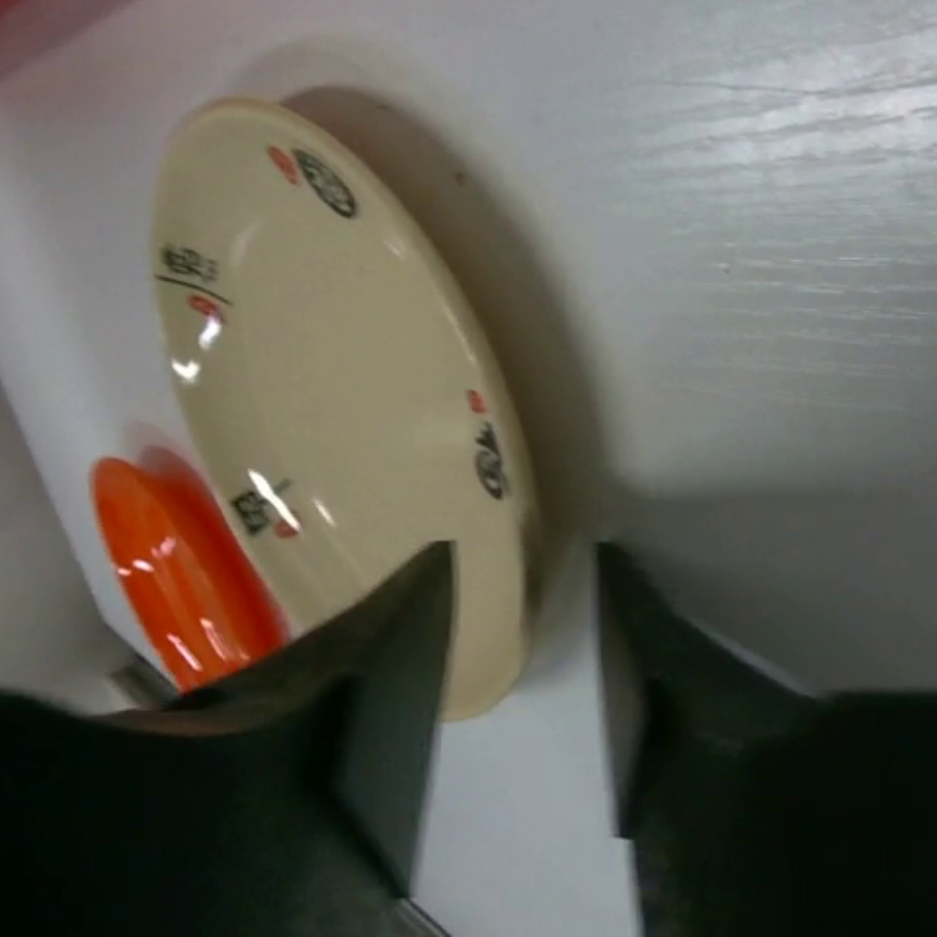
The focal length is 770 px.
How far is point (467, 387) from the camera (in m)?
0.160
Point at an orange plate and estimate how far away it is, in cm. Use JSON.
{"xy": [207, 613], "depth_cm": 31.7}
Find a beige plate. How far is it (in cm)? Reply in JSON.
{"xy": [346, 405], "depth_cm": 19.9}
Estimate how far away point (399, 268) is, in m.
0.160
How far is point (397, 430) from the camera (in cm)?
18.7
